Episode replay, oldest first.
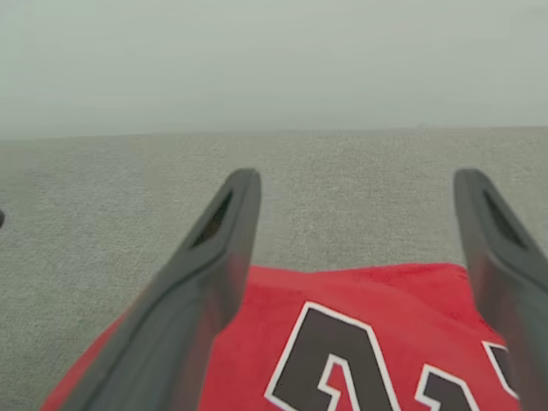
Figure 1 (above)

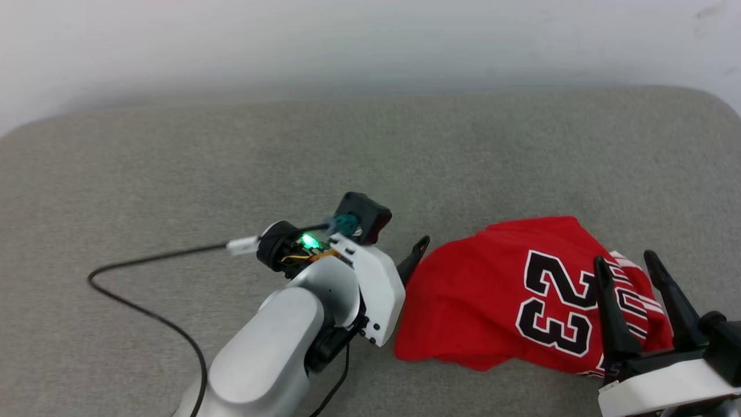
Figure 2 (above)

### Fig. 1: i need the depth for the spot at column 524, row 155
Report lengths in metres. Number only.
0.395

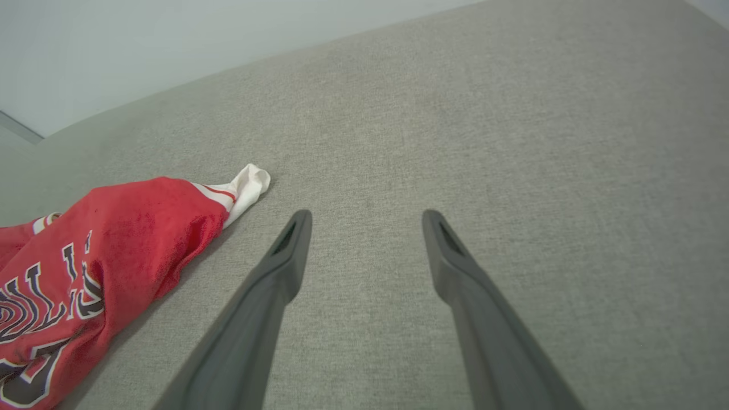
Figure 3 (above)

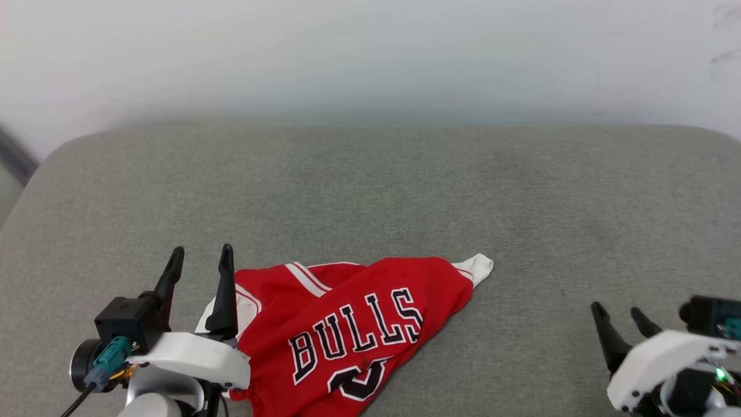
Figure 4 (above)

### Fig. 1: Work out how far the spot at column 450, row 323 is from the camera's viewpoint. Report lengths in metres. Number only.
0.225

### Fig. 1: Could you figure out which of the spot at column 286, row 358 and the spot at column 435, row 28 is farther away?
spot at column 435, row 28

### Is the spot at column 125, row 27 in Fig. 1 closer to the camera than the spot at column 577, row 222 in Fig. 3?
Nope.

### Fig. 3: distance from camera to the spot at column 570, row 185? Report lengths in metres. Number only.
0.179

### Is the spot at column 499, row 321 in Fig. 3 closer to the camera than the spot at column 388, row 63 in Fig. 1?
Yep.

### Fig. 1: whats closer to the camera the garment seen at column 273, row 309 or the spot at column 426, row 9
garment seen at column 273, row 309

